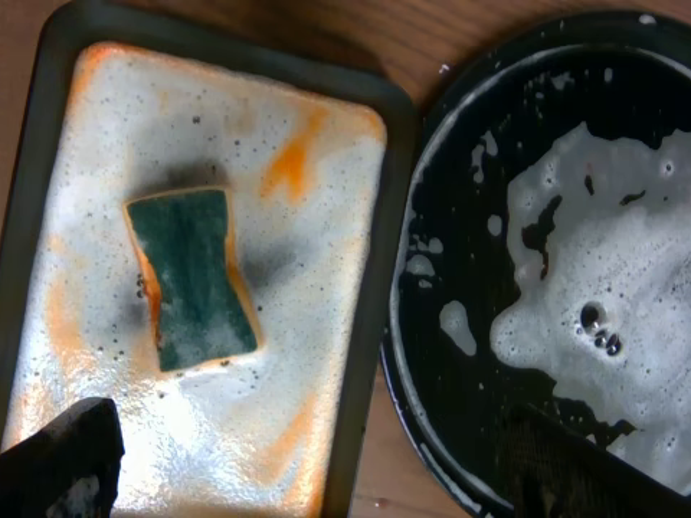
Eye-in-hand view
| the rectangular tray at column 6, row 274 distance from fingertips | 21 cm. |
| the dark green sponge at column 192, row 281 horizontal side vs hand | Left. |
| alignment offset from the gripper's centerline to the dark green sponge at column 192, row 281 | Left: 6 cm; down: 4 cm. |
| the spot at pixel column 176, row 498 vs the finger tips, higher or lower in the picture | Lower. |
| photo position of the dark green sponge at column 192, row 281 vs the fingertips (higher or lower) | Higher. |
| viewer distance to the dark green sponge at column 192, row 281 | 24 cm. |
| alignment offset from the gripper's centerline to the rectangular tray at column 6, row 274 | Left: 15 cm; down: 4 cm. |
